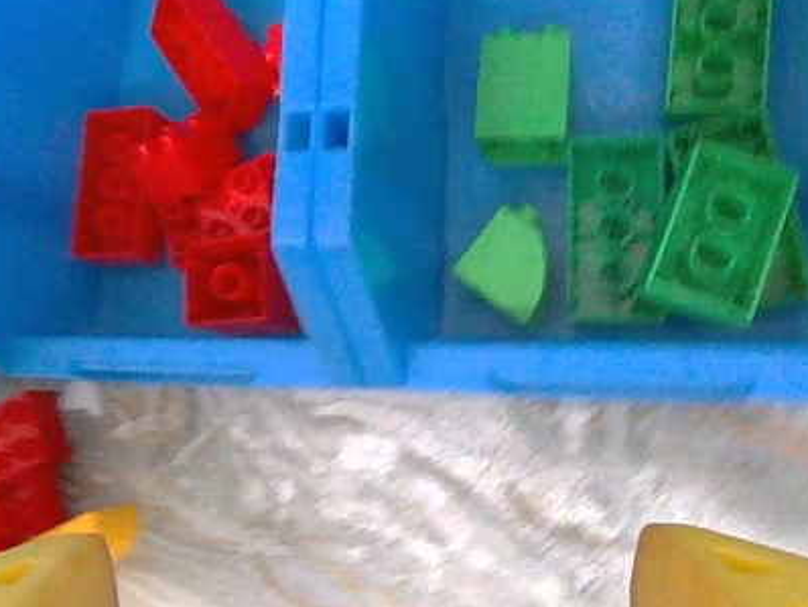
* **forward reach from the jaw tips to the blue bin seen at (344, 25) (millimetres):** 154
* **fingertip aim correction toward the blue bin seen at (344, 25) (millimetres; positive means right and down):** [-6, -40]
